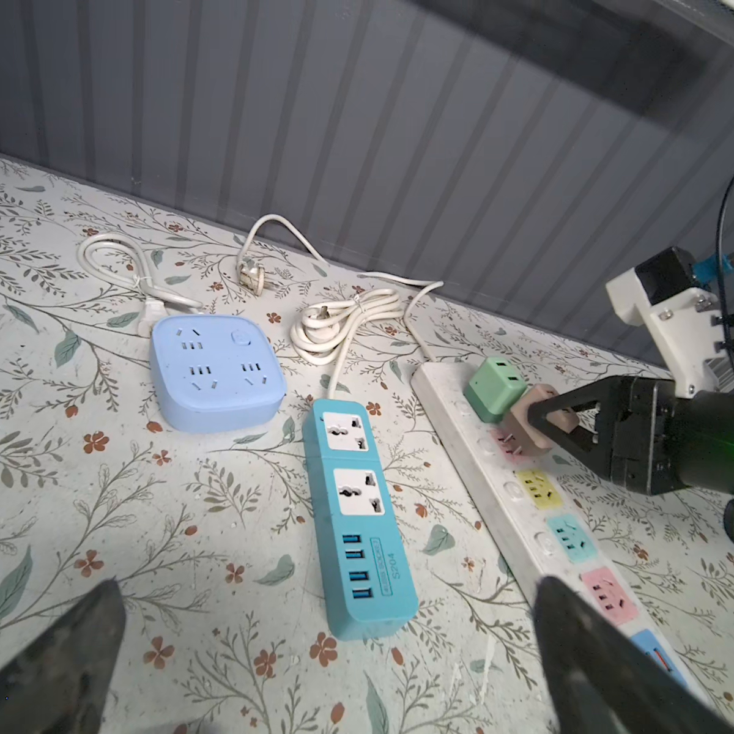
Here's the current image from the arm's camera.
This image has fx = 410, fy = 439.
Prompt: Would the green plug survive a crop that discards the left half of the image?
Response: Yes.

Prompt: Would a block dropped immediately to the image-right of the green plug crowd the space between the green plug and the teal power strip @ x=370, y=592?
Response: No.

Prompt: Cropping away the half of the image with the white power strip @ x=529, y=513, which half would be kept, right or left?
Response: Left.

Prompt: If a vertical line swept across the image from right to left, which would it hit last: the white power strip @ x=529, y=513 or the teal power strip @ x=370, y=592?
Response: The teal power strip.

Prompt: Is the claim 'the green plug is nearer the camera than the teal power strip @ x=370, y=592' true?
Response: No.

